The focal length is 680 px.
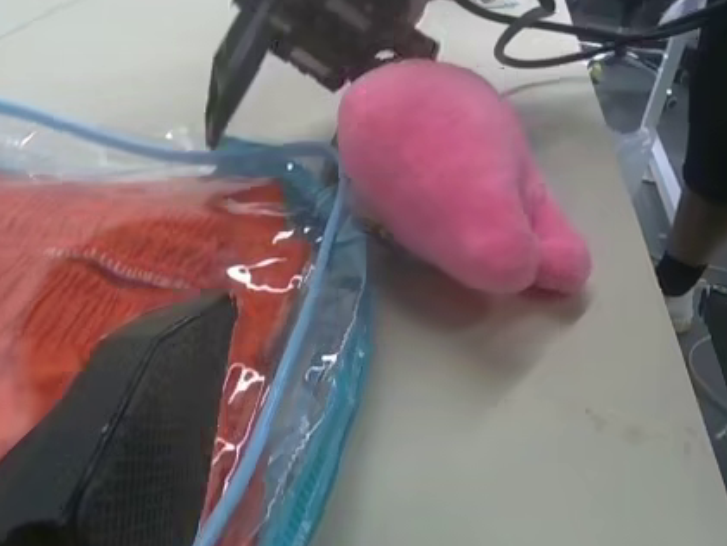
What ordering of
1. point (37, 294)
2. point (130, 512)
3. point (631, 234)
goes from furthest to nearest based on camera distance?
point (631, 234) > point (37, 294) > point (130, 512)

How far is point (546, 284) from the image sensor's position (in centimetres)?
24.6

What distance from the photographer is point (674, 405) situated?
219mm

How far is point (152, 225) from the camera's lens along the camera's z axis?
0.682 ft

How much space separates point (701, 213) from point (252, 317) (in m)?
1.015

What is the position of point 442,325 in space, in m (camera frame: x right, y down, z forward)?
(0.028, 0.019, 0.239)

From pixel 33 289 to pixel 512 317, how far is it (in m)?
0.155

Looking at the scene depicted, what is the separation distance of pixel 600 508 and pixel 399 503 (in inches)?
2.22

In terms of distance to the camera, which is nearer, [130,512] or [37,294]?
[130,512]

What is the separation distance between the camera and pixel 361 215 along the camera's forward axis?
0.246m

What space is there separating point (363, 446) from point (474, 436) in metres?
0.034

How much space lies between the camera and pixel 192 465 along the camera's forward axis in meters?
0.083

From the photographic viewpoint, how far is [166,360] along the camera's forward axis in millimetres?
77

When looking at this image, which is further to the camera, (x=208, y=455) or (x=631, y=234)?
(x=631, y=234)

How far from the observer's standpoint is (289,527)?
151 millimetres

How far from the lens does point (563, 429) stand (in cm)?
20.7

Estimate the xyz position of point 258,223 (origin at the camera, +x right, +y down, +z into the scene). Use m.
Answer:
(-0.034, -0.016, 0.225)

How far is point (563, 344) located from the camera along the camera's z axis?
0.239 metres

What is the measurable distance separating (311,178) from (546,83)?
0.811 ft

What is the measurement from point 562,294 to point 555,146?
0.464ft

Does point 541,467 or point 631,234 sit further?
point 631,234

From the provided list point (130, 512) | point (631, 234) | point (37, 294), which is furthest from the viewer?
point (631, 234)

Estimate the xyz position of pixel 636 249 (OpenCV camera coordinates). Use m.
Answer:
(0.119, -0.010, 0.293)
